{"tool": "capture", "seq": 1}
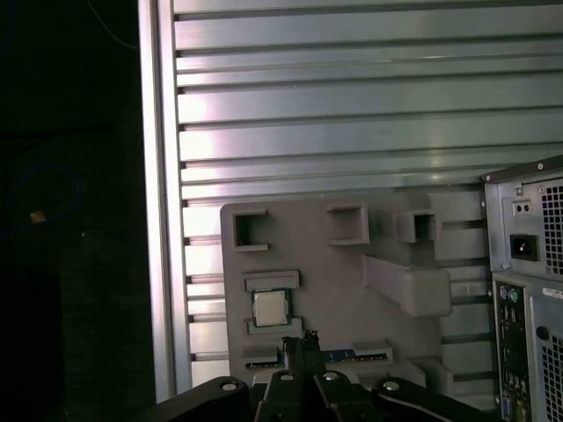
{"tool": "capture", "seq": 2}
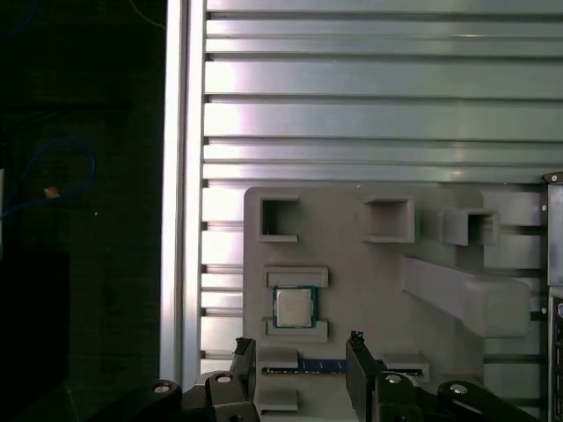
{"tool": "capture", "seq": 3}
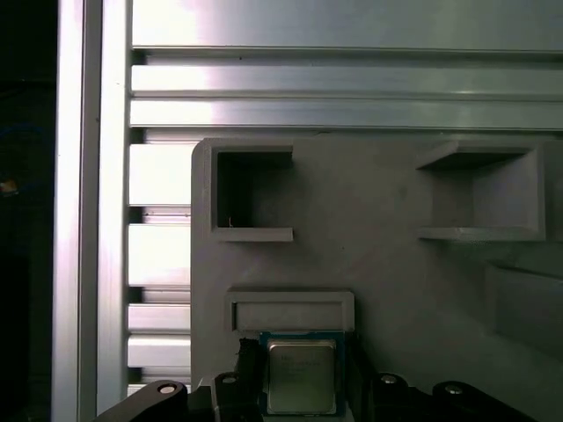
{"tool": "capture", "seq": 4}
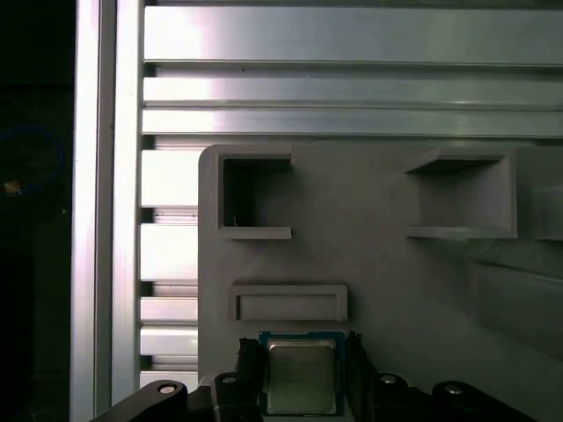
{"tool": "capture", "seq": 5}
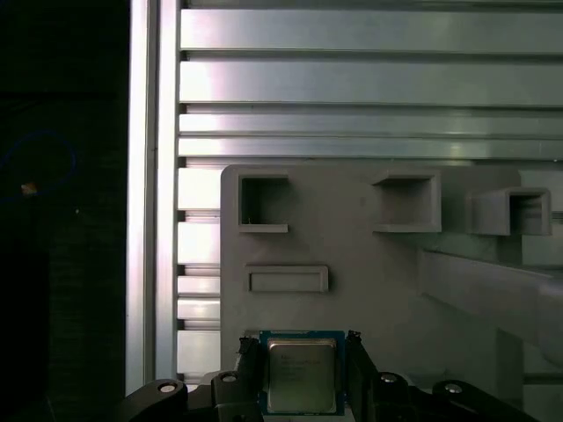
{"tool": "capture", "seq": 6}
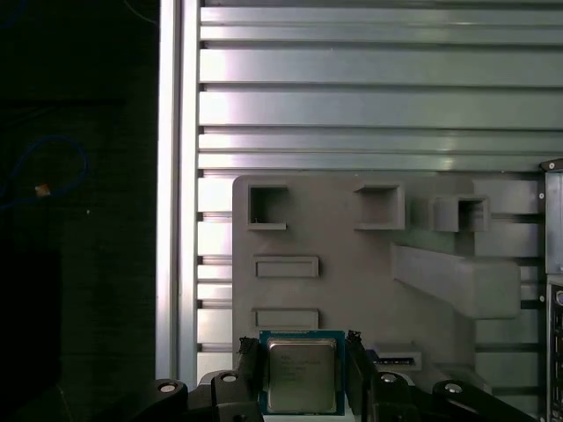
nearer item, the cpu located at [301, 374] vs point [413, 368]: cpu located at [301, 374]
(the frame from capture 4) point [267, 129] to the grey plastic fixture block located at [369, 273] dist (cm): 9
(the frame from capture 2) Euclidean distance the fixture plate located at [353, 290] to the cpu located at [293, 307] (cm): 6
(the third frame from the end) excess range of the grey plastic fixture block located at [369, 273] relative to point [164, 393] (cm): 8
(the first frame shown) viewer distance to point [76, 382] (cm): 119
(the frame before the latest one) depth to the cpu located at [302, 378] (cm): 15
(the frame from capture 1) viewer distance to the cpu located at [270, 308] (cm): 34
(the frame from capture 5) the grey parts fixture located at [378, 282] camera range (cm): 25
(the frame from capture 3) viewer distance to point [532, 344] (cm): 14
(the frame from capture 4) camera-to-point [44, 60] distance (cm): 106
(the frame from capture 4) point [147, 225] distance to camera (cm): 19
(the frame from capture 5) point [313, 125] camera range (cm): 26
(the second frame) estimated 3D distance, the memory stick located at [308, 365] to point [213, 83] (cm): 27
